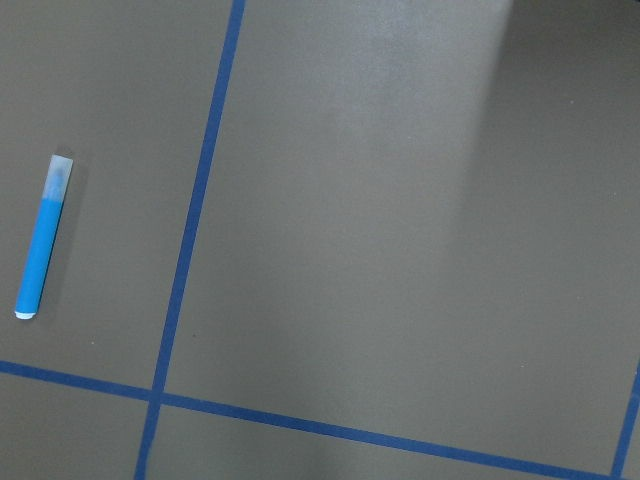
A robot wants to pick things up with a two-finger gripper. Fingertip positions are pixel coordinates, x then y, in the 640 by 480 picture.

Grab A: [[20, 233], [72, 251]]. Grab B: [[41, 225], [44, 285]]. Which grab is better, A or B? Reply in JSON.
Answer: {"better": "A", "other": "too_narrow"}

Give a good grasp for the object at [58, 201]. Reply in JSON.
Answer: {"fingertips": [[25, 231], [69, 243]]}

